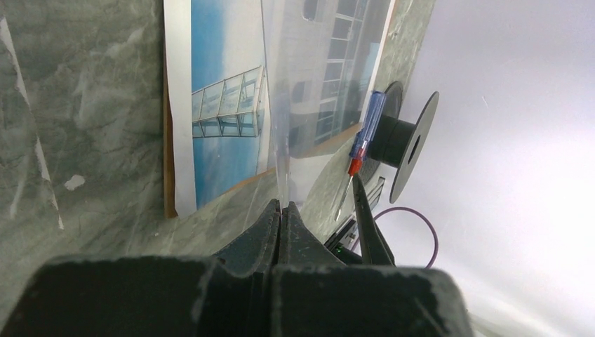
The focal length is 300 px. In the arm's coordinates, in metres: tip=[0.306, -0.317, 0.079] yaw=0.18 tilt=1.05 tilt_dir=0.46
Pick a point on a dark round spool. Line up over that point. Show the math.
Dark round spool: at (399, 137)
Going straight down, the gripper lands at: (200, 168)
Offset right in the image ≈ 0.353 m
Offset up in the image ≈ -0.143 m (measured in the arm's xy plane; from this camera angle, the point appears above the landing spot)
Image right, in the arm's axes = (cos(yaw), sin(yaw)) = (cos(0.18), sin(0.18)) = (0.984, 0.179)
Image up, in the arm's axes = (-sin(yaw), cos(yaw)) = (-0.179, 0.984)
Move = offset right × image right + offset up × image up = 0.353 × (0.984, 0.179) + (-0.143) × (-0.179, 0.984) = (0.373, -0.078) m
New position = tip + move = (0.306, -0.317) + (0.373, -0.078) = (0.679, -0.395) m
Distance to move = √(0.373² + (-0.078)²) = 0.381 m
Already lined up (within 0.02 m)? 0.381 ≥ 0.02, so no
